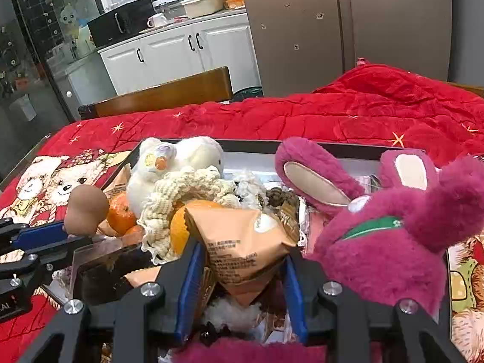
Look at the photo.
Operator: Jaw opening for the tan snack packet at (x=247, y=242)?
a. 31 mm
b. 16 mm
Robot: a
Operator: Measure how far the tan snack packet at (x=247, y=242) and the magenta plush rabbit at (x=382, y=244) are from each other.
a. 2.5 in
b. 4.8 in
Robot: a
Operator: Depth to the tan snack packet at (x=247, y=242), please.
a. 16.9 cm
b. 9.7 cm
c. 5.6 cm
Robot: b
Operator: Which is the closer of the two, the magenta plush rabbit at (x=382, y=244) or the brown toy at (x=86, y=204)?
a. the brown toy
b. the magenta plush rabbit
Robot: b
